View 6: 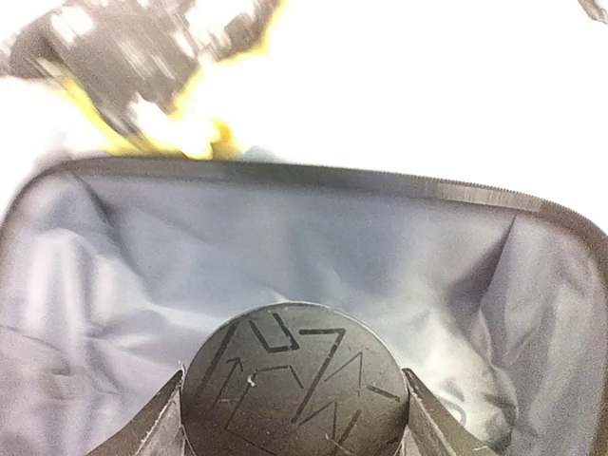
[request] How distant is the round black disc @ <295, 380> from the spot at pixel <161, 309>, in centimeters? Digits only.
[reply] 21.9
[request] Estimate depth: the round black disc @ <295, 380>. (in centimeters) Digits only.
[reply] 7.3
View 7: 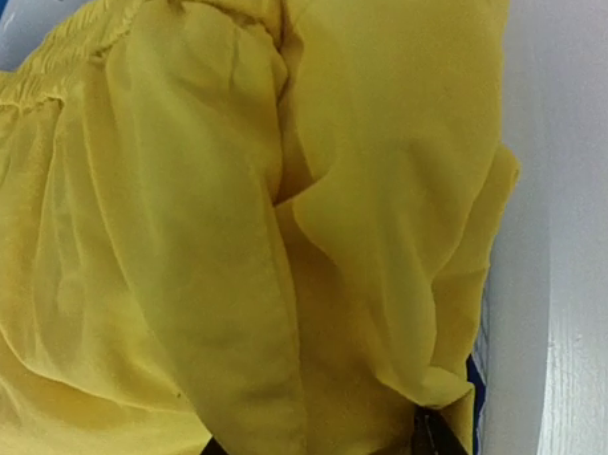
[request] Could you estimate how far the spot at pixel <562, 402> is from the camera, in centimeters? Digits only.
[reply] 18.1
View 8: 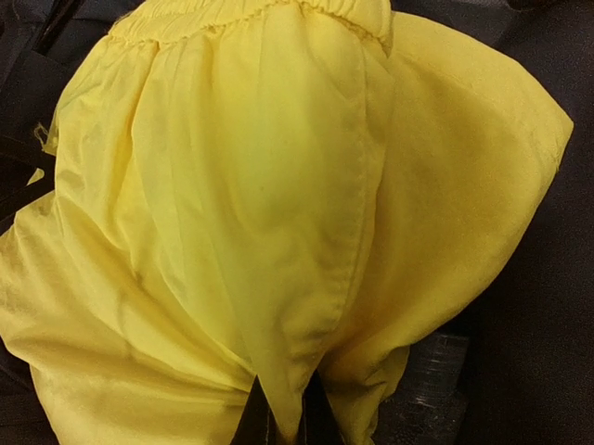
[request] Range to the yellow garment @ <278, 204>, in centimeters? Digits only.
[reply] 6.7
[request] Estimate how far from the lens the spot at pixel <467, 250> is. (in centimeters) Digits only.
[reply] 7.6
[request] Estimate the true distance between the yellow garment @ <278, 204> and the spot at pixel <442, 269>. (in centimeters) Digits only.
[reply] 4.7
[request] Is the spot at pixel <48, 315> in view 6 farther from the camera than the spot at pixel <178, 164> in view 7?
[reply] Yes
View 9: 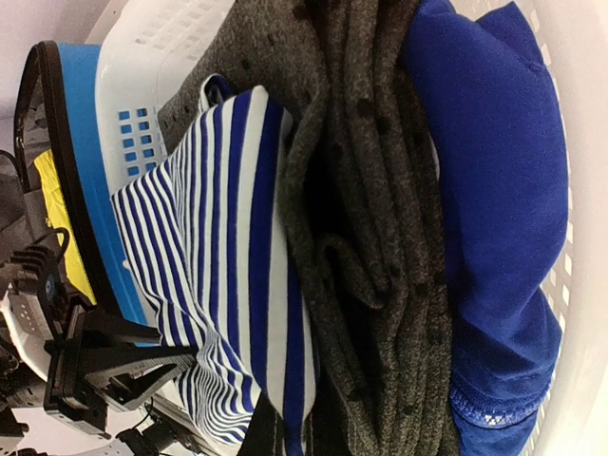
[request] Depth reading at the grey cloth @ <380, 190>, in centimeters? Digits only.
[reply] 7.4
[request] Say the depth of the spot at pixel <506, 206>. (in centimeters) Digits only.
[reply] 6.7
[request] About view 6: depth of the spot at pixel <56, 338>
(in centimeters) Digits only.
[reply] 20.8
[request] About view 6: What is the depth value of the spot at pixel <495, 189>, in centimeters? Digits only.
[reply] 13.5
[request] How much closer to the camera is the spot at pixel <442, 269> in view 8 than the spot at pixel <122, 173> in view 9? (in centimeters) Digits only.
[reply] 13.9
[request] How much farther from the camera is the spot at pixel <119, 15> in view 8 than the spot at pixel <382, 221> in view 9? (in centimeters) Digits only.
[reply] 16.0
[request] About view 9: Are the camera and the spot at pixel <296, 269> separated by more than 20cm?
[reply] No
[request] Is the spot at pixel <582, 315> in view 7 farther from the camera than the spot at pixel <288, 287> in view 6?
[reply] No
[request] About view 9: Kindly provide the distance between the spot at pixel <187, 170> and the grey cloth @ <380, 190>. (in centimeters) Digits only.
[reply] 6.3
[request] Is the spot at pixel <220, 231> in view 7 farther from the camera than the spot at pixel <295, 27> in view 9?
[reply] Yes
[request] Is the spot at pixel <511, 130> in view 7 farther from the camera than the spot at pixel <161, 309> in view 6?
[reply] No
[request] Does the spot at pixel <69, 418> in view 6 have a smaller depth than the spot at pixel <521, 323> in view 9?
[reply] No
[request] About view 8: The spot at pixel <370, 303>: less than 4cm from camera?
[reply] No
